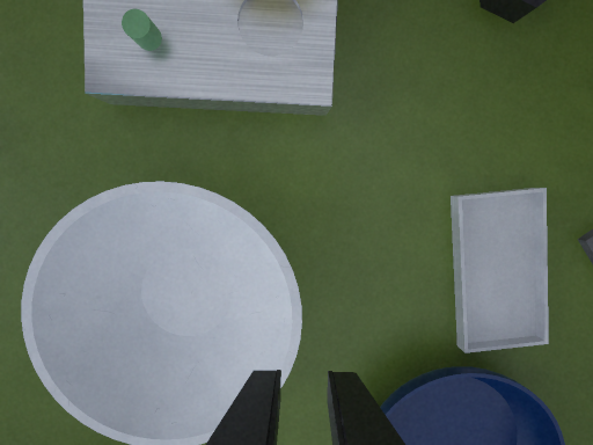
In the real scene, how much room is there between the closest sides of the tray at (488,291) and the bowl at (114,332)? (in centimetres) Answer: 10.6 cm.
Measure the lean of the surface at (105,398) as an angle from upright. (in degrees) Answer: 33 degrees.
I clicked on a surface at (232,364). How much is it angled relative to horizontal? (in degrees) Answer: 49 degrees.
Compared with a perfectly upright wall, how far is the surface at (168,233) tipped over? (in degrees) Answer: 43 degrees.
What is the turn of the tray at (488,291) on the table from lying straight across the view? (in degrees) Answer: 85 degrees.
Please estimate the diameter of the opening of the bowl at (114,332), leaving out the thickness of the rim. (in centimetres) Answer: 12.6 cm.
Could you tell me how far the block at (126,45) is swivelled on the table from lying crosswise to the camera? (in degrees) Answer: 3 degrees.
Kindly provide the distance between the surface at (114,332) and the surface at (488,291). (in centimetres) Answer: 22.7 cm.
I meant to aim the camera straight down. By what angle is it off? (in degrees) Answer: 7 degrees.
